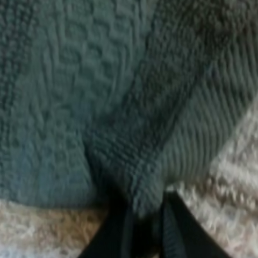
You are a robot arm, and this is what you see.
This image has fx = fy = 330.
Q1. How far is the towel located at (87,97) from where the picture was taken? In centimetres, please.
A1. The depth is 13.9 cm.

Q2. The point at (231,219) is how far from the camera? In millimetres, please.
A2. About 148 mm.

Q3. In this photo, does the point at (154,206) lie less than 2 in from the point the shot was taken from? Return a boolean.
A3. False

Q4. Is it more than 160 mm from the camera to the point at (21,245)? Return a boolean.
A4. False

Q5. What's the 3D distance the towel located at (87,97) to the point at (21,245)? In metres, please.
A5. Straight line: 0.064 m.

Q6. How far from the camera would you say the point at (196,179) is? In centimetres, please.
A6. Approximately 14.6 cm.

